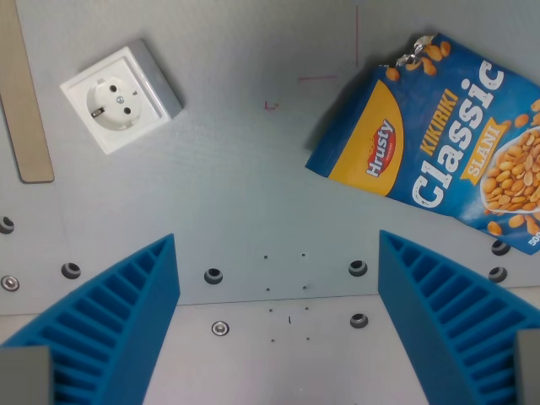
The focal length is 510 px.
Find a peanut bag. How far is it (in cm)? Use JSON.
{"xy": [447, 139], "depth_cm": 50.9}
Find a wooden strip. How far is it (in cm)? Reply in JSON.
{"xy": [24, 101], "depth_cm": 55.1}
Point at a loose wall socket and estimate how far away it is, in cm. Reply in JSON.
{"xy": [120, 98], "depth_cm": 49.0}
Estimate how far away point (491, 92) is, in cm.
49.0
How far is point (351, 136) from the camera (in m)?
0.51
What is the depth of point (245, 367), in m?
0.72
